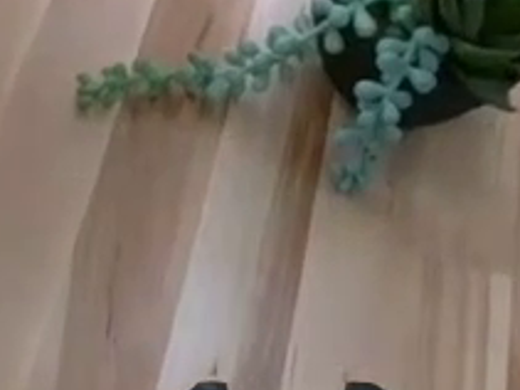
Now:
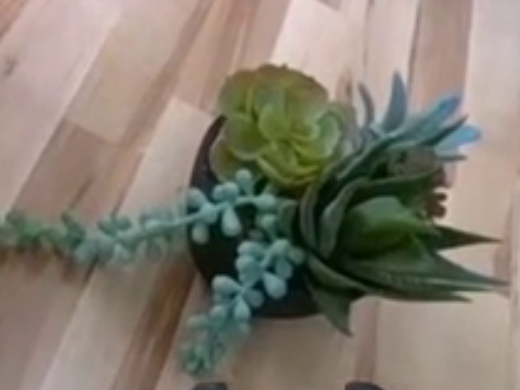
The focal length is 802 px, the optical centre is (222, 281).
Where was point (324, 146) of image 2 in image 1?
out of view
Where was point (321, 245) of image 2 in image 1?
[467, 26]
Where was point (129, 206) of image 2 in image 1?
[254, 32]
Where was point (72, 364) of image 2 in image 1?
[224, 201]
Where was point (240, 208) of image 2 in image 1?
[371, 6]
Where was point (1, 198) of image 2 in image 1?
[124, 49]
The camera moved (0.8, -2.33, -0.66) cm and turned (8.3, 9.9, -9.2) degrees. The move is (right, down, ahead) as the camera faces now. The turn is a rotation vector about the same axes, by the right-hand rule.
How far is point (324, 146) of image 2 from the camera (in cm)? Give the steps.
Same point in image 1: out of view, so can't triangulate
Estimated depth ≈ 33.5 cm
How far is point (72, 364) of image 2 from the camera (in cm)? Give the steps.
Same point in image 1: (224, 201)
Lens distortion: small
Corrected for the turn = (224, 201) rotated by (-8.3, -9.9, 9.2) degrees = (88, 307)
Disparity in y = 307 - 364 = -57 px
Pixels from centre = 307 - 281 = 26 px
Depth = (focal length * move down - pixels from centre * move ahead) / disparity = (802 * (-2.33) - 26 * (-0.66)) / (-57) = (-1868.66 - (-17.16)) / (-57) = -1851.5 / (-57) = 32.5 cm
